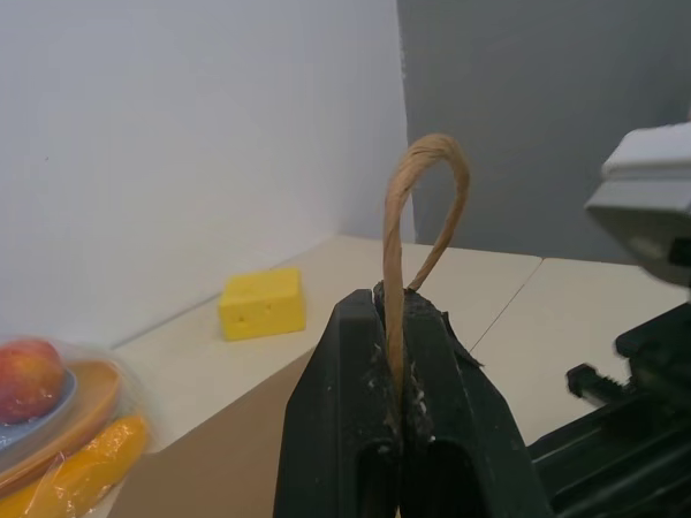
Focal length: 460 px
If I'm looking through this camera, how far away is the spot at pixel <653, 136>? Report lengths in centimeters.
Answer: 12.1 centimeters
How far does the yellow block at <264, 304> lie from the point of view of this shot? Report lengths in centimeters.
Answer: 53.9 centimeters
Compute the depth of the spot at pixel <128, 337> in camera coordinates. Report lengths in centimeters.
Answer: 59.0 centimeters
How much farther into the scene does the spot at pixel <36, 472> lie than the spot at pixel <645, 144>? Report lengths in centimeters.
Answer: 20.1 centimeters
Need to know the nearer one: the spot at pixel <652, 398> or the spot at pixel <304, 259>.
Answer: the spot at pixel <652, 398>
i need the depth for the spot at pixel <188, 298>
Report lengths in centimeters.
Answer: 65.1 centimeters
